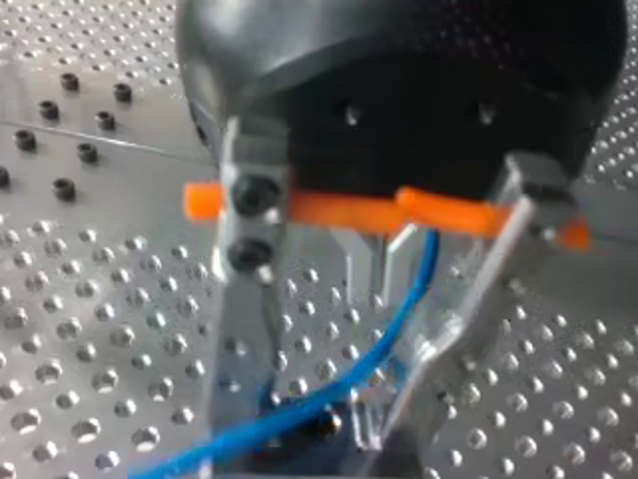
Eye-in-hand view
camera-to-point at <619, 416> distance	250mm
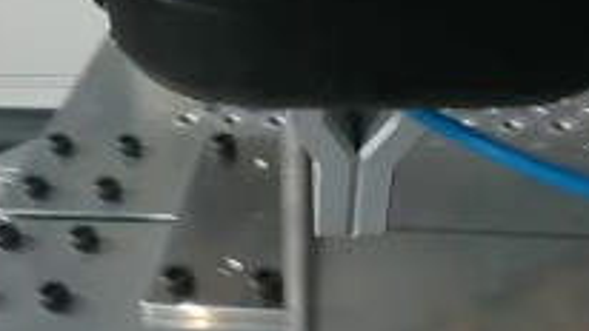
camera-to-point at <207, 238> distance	311mm
